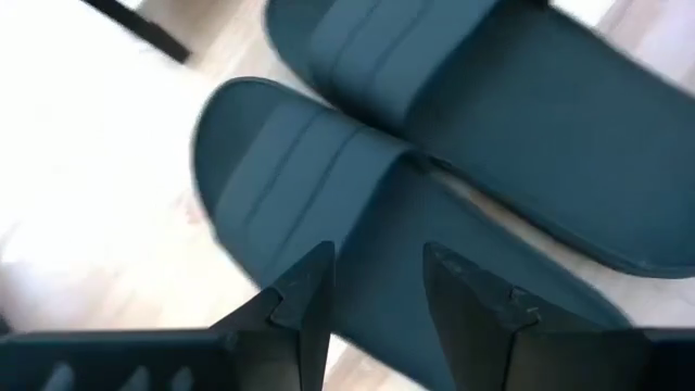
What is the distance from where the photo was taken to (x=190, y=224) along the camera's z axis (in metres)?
0.218

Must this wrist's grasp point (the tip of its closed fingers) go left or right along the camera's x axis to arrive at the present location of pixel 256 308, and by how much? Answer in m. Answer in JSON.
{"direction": "left", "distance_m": 0.027}

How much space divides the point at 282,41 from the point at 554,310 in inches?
6.97

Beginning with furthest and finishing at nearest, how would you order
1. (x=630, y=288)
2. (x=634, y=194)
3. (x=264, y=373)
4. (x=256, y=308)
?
1. (x=630, y=288)
2. (x=634, y=194)
3. (x=256, y=308)
4. (x=264, y=373)

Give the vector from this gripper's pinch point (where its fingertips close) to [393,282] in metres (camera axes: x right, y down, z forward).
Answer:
(0.009, 0.019, 0.049)

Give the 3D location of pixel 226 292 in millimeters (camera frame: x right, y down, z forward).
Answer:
(-73, 55, 206)

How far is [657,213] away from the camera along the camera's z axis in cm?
13.5

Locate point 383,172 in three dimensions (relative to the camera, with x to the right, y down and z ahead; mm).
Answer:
(13, -10, 132)

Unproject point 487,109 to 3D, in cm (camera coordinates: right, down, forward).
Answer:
(6.2, -4.0, 15.8)

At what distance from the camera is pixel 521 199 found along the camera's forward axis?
0.149m

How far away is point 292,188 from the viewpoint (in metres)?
0.144

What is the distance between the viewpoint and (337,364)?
186 millimetres

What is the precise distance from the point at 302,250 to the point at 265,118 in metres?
0.080

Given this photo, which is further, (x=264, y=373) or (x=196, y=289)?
(x=196, y=289)

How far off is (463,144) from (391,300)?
0.077 m

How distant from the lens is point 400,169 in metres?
0.162

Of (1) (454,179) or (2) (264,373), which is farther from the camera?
(1) (454,179)

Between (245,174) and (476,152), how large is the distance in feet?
0.337

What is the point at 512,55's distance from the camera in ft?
0.517

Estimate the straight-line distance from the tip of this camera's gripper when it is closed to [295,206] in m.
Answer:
0.048

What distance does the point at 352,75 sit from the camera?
148 mm

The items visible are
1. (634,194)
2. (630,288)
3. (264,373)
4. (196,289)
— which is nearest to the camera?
(264,373)

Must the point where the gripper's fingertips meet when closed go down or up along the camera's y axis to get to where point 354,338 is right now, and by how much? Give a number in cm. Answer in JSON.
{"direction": "down", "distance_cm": 4.4}

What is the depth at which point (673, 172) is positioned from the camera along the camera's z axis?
136mm

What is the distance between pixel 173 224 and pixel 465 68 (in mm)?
191

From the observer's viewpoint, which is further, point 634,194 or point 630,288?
point 630,288
